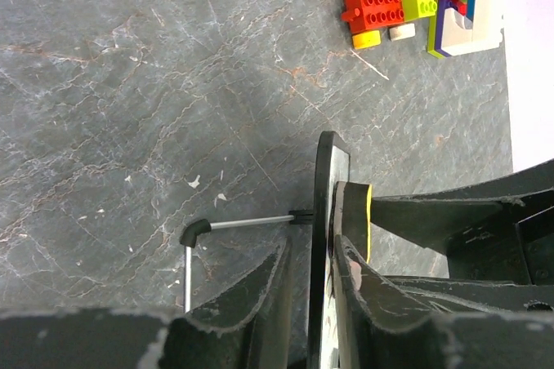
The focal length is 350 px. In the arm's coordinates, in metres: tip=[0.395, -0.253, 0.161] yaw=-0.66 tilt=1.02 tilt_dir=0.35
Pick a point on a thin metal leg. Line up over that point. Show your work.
Thin metal leg: at (187, 249)
Going straight down, the gripper lands at: (183, 210)
Gap right in the picture: about 0.002 m
Gap up in the picture: about -0.029 m
Picture right, in the arm's axes = (cos(yaw), sin(yaw)) = (cos(-0.66), sin(-0.66)) = (0.790, -0.613)
Picture up, in the arm's axes = (-sin(yaw), cos(yaw)) = (0.613, 0.790)
Move = gap right * picture right + gap up * picture up = 0.002 * (0.790, -0.613) + (-0.029) * (0.613, 0.790) = (-0.016, -0.024) m
Goal = tip + move = (0.395, -0.253) + (-0.016, -0.024) = (0.379, -0.277) m
Length of the move = sqrt((-0.016)^2 + (-0.024)^2) = 0.029 m
Lined up before moving (within 0.02 m)? 0.029 >= 0.02, so no
